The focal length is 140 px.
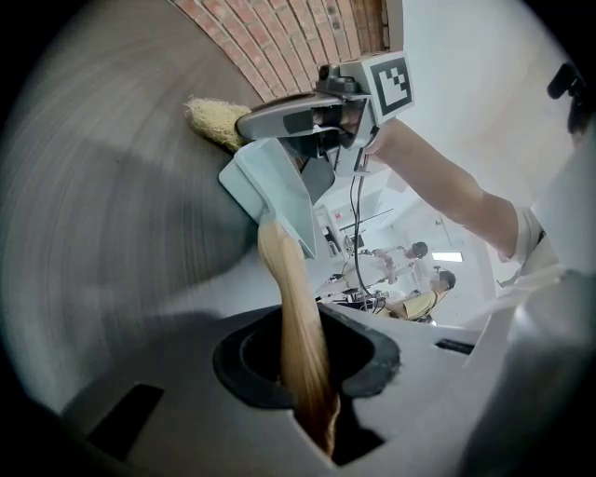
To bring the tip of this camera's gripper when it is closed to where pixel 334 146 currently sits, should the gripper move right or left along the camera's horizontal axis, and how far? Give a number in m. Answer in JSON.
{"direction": "right", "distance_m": 0.034}

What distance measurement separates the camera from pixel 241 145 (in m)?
0.131

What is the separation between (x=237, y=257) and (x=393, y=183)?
167.6 cm

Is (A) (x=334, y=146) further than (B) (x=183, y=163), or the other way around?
(A) (x=334, y=146)

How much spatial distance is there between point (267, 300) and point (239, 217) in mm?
87

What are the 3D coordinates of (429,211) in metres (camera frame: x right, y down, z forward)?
(3.110, -0.610, 2.664)

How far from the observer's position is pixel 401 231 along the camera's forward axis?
10.971 feet

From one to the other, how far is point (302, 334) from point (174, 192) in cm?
11.8

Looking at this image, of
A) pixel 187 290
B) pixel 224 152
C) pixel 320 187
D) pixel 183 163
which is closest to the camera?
pixel 187 290

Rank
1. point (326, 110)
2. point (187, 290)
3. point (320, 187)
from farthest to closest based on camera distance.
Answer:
1. point (320, 187)
2. point (326, 110)
3. point (187, 290)

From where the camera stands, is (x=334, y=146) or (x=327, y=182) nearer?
(x=334, y=146)

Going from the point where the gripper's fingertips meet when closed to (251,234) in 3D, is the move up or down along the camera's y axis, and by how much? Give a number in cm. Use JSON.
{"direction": "up", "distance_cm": 5.6}

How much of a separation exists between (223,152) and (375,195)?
68.32 inches

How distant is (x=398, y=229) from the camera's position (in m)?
3.388

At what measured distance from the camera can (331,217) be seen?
4.660ft

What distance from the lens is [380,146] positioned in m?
0.168

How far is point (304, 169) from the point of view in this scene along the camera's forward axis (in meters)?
0.767

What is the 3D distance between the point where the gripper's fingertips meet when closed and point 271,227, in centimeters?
6.8

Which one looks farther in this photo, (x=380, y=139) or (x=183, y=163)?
(x=380, y=139)

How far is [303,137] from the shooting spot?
0.557 feet

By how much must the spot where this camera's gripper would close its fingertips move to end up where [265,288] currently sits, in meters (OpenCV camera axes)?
(-0.042, -0.002, 0.023)

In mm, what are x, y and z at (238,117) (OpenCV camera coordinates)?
(-61, -118, 109)

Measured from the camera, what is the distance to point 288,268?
98 mm

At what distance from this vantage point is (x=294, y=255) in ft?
0.338

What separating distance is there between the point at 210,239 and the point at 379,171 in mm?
1397

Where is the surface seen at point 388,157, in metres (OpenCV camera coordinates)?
(0.134, -0.120, 0.178)
